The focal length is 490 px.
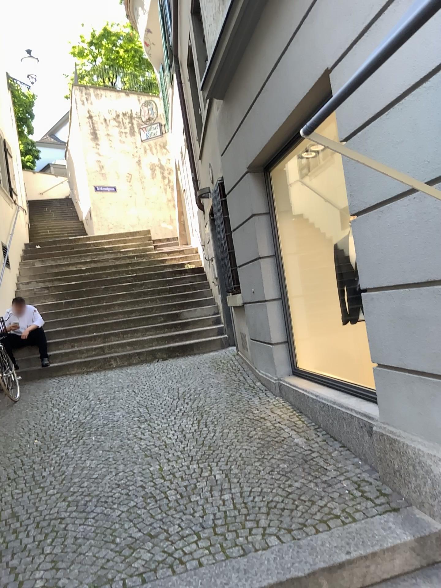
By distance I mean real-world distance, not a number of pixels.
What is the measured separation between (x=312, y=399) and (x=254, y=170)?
2.06 m

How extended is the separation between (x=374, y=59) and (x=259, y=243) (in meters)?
3.51

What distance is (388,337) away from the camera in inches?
96.4

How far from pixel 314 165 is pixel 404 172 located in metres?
2.54

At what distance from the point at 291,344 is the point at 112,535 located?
97.0 inches

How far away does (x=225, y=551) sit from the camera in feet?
7.22

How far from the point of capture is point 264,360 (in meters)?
4.91

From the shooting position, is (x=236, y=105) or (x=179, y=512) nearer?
(x=179, y=512)

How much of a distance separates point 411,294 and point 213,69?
3170 mm

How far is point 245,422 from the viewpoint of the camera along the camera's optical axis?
3.90 m

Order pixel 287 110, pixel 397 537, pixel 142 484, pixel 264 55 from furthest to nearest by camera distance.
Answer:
pixel 264 55 > pixel 287 110 > pixel 142 484 > pixel 397 537

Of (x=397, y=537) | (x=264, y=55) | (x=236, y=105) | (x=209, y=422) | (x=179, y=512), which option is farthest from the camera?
(x=236, y=105)

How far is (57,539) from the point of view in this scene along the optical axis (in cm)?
252

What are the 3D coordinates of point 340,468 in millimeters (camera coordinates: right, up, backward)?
(694, -1031, -2873)

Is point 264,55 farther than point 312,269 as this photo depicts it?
No

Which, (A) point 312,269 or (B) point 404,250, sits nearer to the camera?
(B) point 404,250

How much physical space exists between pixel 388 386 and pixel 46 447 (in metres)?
2.80

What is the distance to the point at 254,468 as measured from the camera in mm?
3025

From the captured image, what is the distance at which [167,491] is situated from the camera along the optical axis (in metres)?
2.88

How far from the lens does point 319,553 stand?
2086 millimetres

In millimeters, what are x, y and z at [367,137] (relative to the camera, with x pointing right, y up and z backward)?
(709, 750, -2383)

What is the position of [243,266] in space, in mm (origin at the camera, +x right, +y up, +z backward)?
(214, 251, -4762)

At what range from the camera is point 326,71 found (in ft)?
8.94
